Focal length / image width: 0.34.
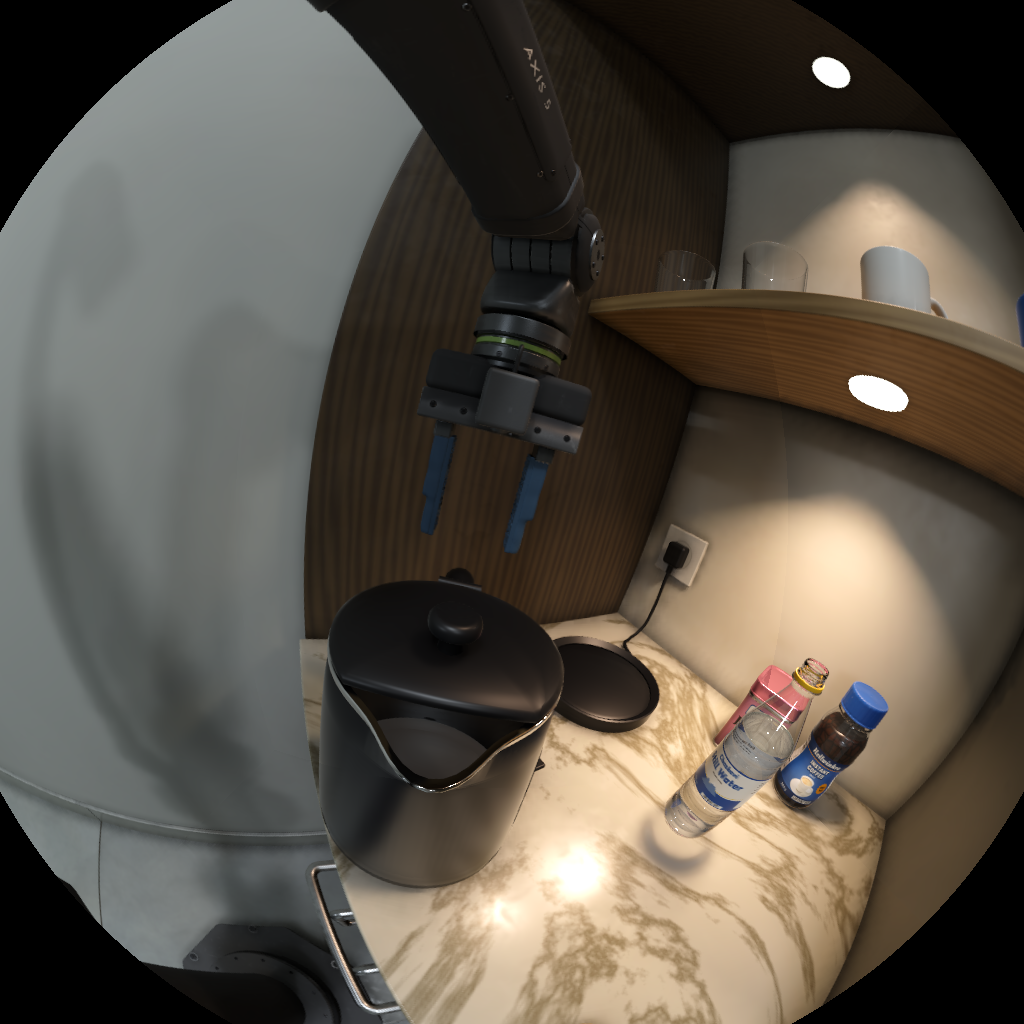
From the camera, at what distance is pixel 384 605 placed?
166 mm

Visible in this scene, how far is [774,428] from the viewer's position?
430 mm

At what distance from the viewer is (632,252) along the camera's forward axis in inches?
15.43

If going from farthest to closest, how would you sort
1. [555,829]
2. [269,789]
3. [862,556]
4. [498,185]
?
1. [269,789]
2. [862,556]
3. [555,829]
4. [498,185]

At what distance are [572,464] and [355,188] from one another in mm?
446

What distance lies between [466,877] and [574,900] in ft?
0.300

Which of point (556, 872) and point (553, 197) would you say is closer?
point (553, 197)

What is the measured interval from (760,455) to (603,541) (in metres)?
0.299

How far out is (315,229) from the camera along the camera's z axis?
238 millimetres

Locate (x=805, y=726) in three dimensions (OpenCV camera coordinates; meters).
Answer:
(0.436, 0.318, 0.321)

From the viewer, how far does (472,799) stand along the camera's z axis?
119 mm

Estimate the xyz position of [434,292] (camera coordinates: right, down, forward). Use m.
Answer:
(-0.079, -0.225, 0.306)

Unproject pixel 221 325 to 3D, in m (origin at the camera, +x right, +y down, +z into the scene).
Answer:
(-0.290, -0.186, 0.231)

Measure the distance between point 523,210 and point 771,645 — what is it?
593 mm

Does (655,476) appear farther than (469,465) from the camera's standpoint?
Yes

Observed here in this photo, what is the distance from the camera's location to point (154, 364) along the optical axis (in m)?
0.201

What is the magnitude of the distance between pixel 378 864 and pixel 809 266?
2.908ft

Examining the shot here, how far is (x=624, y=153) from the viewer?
31.4 centimetres

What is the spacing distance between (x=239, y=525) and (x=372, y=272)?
0.304 meters

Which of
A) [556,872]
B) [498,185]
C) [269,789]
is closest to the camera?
[498,185]

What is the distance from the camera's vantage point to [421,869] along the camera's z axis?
0.424 feet

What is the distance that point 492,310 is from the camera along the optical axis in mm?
209

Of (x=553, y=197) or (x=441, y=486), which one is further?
(x=441, y=486)
